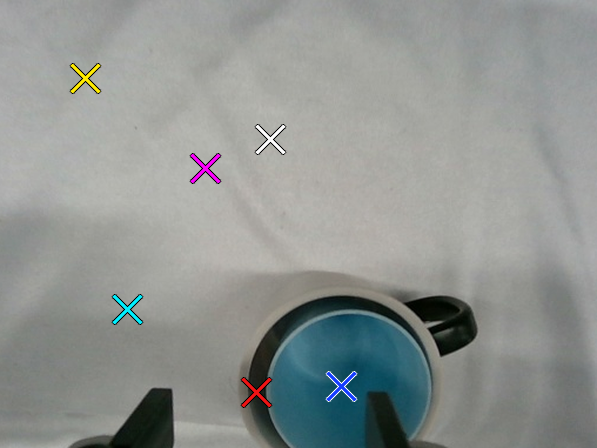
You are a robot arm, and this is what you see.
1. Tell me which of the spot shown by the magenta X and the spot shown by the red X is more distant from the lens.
The spot shown by the magenta X
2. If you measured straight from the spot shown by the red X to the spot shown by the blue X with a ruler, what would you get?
About 6.0 cm
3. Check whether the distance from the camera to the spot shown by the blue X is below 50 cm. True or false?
True
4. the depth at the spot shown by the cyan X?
About 27.5 cm
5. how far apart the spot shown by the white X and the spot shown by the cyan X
About 13.5 cm
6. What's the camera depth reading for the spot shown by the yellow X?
About 26.9 cm
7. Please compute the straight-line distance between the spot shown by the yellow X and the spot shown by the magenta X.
About 8.7 cm
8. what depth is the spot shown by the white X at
About 27.4 cm
